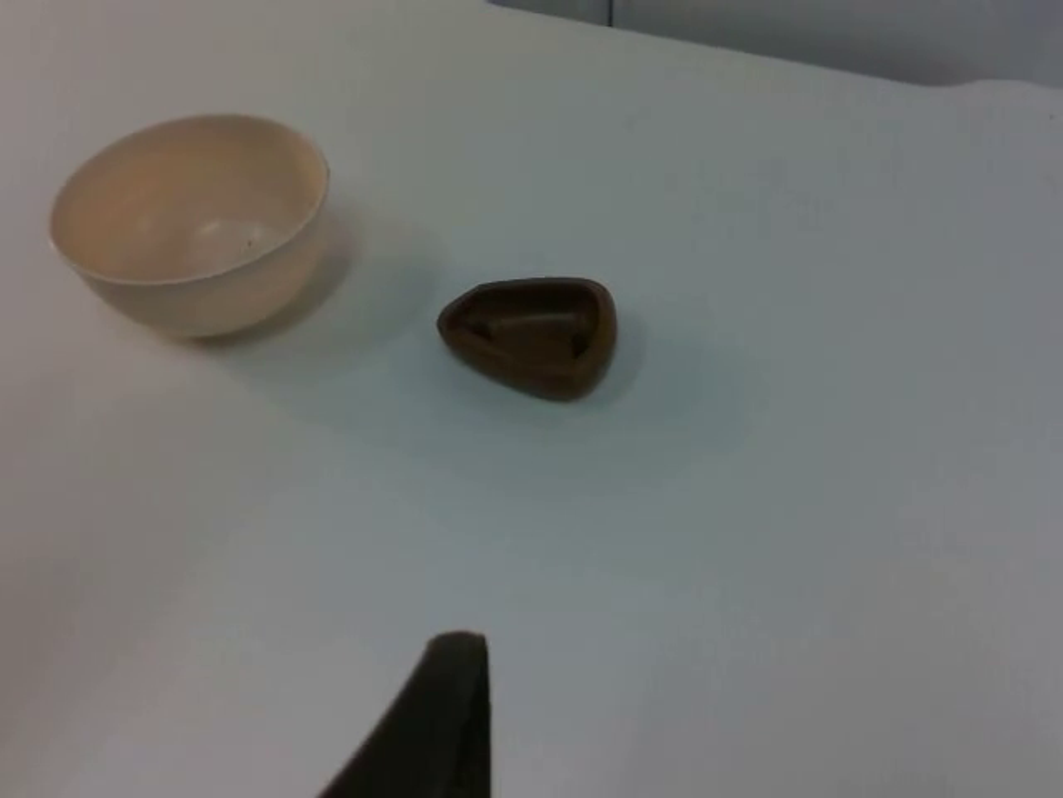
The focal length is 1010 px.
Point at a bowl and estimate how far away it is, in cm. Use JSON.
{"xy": [190, 225], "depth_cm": 60.6}
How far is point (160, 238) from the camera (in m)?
0.596
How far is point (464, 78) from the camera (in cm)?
73.0
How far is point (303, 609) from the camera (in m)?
0.445
